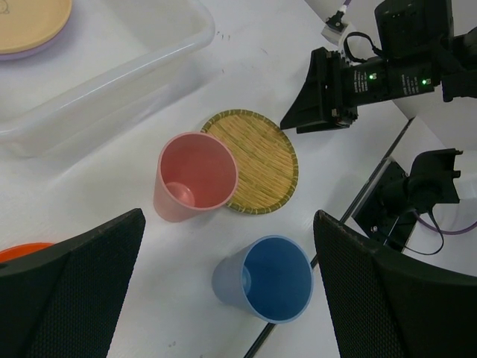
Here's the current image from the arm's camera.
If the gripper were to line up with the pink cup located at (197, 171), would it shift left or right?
left
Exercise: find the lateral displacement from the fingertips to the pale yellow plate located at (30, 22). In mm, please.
281 millimetres to the left
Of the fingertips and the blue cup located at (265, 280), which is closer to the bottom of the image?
the blue cup located at (265, 280)
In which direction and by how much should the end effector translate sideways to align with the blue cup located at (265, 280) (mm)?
41 millimetres to the right
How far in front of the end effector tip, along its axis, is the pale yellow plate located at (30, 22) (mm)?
336 millimetres
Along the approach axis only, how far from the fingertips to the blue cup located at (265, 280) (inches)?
2.5 inches
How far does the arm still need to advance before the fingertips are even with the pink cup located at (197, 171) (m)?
0.166 metres
